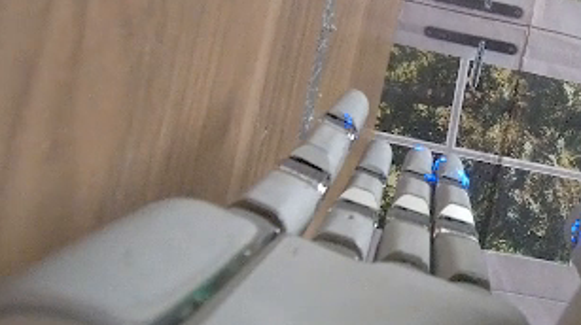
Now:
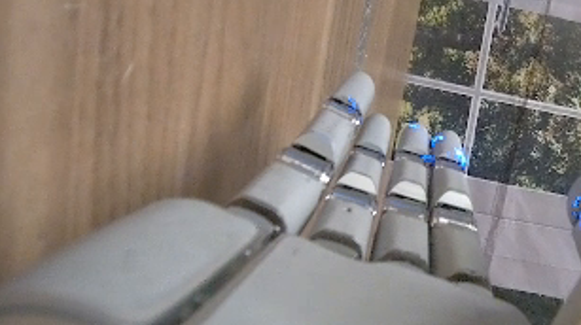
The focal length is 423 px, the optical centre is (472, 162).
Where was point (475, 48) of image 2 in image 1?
[447, 104]
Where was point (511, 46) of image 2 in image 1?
[485, 101]
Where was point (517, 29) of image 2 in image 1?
[490, 84]
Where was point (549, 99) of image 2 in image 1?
[525, 156]
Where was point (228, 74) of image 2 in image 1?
[95, 56]
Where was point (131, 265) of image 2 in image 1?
on the gripper
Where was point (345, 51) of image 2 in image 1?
[292, 82]
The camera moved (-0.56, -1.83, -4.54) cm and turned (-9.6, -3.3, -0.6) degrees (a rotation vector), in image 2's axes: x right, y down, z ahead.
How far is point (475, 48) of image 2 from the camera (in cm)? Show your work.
Same point in image 1: (447, 104)
Lens distortion: small, but non-square pixels can throw off triangulation
Depth ≈ 59.0 cm
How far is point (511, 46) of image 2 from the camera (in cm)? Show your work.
Same point in image 1: (485, 101)
Lens distortion: small, but non-square pixels can throw off triangulation
Depth ≈ 58.9 cm
